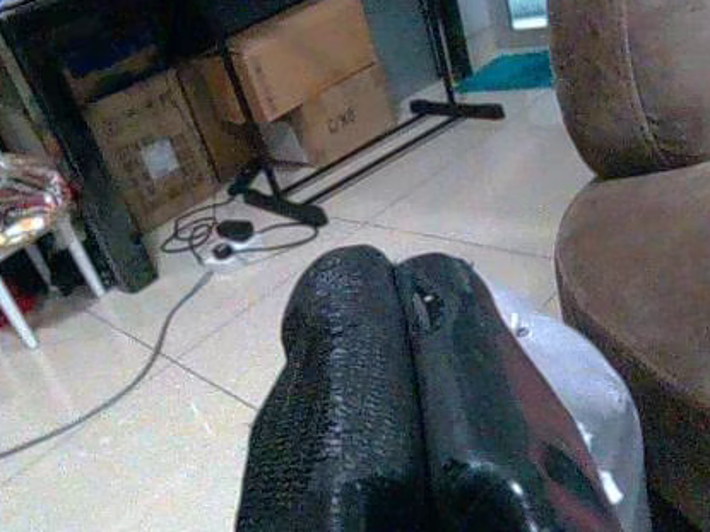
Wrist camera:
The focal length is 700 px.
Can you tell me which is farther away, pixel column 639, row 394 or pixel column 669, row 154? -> Pixel column 669, row 154 is the farther one.
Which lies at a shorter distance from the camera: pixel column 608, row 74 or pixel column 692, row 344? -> Pixel column 692, row 344 is in front.
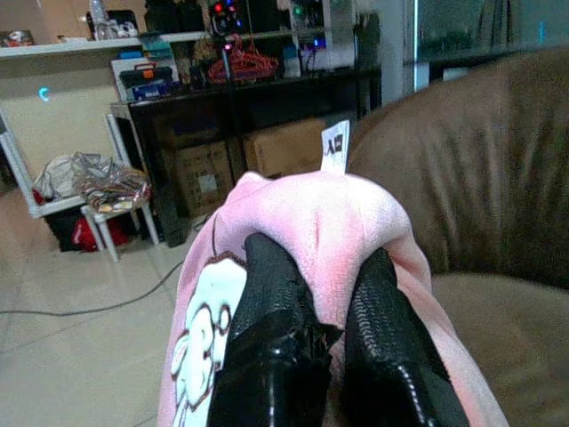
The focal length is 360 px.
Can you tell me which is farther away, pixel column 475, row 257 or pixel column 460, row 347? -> Pixel column 475, row 257 is the farther one.
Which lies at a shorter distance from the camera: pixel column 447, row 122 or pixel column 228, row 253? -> Pixel column 228, row 253 is in front.
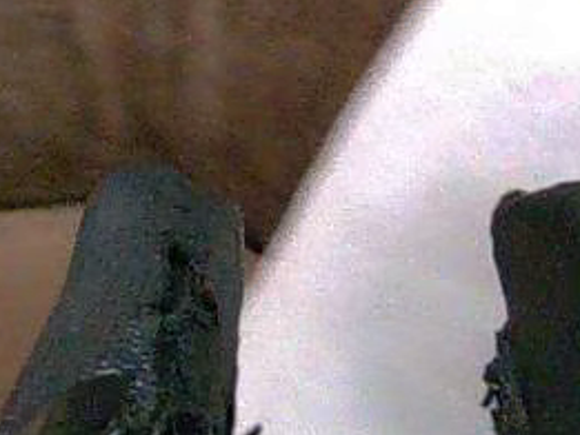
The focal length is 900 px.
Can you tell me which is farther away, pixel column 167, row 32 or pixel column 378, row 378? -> Pixel column 167, row 32 is the farther one.
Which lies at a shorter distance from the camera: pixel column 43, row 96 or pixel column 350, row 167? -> Pixel column 350, row 167 is in front.
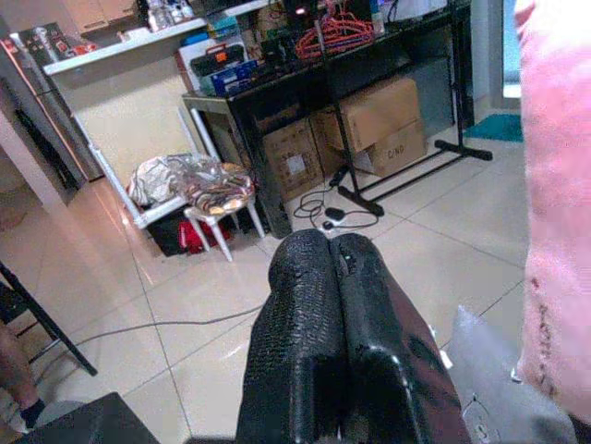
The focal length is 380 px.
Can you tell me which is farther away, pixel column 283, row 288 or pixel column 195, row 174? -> Pixel column 195, row 174 is the farther one.
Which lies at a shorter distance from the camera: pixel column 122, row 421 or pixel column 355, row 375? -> Pixel column 355, row 375 is in front.
